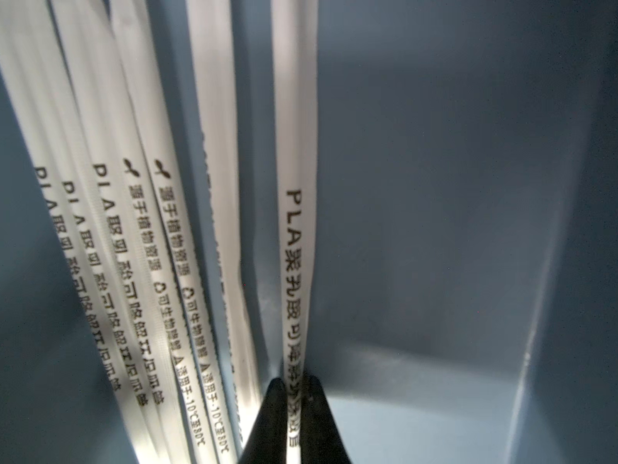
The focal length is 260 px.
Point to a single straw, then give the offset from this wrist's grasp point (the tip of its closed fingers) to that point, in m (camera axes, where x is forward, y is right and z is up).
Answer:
(294,241), offset (-0.017, 0.002, 0.050)

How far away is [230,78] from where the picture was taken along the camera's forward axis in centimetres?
6.3

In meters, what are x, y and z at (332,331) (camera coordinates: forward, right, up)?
(0.088, 0.007, -0.031)

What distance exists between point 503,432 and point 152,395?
5.13 inches

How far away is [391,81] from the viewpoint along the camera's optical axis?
0.07m

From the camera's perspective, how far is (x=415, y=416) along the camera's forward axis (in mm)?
95

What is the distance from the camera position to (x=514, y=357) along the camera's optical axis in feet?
0.28

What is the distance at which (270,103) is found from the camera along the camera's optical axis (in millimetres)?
66

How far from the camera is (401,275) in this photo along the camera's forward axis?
3.15 inches

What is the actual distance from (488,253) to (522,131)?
29mm

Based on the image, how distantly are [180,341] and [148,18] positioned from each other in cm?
8.9

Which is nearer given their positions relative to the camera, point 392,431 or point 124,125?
point 124,125

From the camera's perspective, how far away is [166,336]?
0.294 ft

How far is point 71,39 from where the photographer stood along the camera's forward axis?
2.49 inches

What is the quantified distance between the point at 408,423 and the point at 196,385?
8.0 cm

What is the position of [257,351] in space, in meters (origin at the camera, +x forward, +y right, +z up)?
(0.091, -0.019, -0.040)
